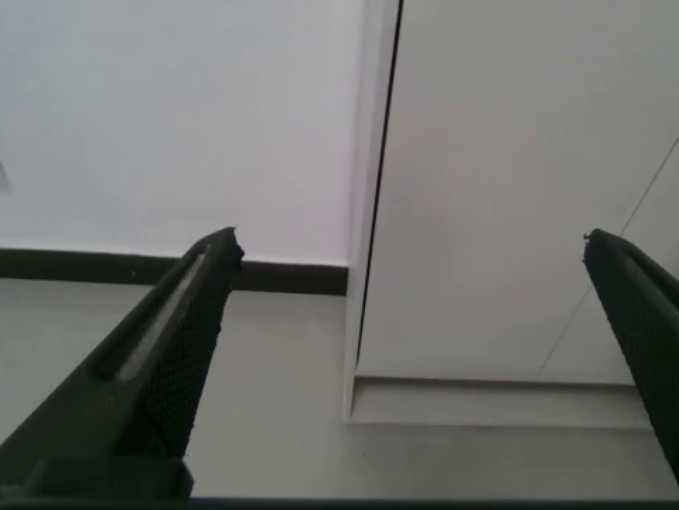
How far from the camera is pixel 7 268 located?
2.249 feet

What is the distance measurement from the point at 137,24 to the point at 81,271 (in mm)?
361

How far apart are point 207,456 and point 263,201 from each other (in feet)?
1.038

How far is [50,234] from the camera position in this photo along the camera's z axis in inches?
25.98

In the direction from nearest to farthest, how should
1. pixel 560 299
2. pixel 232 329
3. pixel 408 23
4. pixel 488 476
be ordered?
pixel 408 23 → pixel 560 299 → pixel 488 476 → pixel 232 329

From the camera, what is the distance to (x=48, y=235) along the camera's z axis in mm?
661

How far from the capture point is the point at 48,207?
0.633 m

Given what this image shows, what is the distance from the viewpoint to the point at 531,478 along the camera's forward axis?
53.0 centimetres

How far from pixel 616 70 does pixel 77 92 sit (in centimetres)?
54.0

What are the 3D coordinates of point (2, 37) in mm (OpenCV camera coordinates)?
(-349, -226, 508)

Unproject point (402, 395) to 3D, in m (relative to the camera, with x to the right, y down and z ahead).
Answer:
(0.080, 0.180, 0.585)

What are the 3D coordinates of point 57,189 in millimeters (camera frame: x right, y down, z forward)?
(-359, -84, 616)

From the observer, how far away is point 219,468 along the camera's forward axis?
529 mm

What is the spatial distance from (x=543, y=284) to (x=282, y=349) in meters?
0.368

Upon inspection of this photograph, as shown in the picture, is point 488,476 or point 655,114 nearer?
point 655,114

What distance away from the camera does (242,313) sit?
2.230 ft

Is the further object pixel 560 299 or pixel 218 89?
pixel 218 89

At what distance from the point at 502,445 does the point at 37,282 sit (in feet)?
2.261

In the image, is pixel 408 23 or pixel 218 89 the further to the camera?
pixel 218 89

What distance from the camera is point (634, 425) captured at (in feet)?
1.879

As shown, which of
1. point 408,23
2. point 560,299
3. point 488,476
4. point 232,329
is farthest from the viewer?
point 232,329

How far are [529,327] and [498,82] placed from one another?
258mm

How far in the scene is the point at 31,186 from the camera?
2.016 ft
